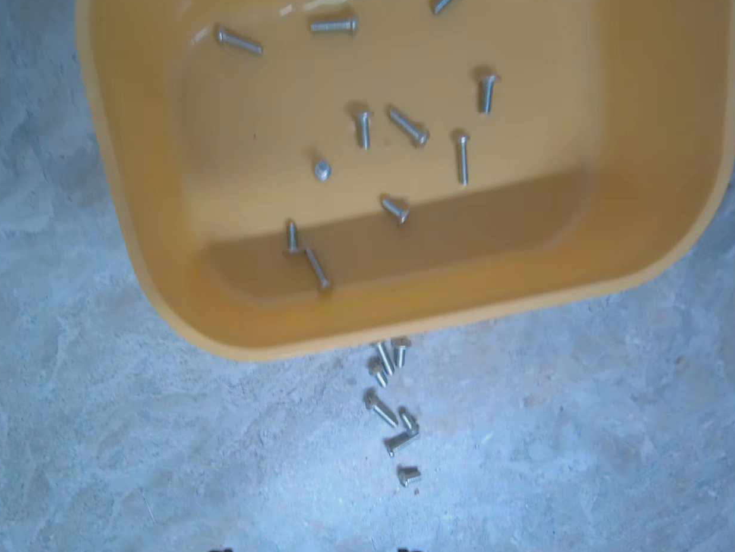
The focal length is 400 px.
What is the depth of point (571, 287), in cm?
16.4
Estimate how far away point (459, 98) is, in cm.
20.2
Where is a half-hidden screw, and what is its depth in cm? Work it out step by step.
Location: (224, 37)
Edge pixels: (216, 32), (262, 54)
Size in pixels = √((262 - 216)² + (54 - 32)²) = 51 px
Actual size ≈ 2.4 cm
Depth = focal length · actual size / size in pixels = 400 · 2.4 / 51 = 18.8 cm
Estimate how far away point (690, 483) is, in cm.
25.4
